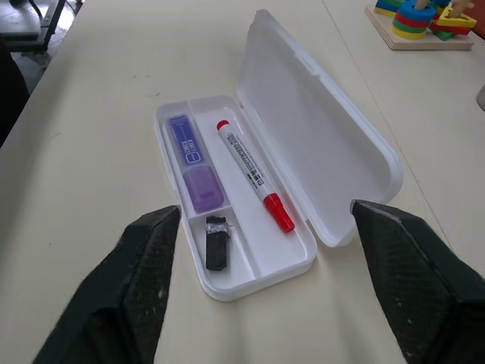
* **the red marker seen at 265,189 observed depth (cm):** 26
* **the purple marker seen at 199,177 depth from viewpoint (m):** 0.26
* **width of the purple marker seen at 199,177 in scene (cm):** 2
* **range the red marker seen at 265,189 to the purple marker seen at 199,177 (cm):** 6
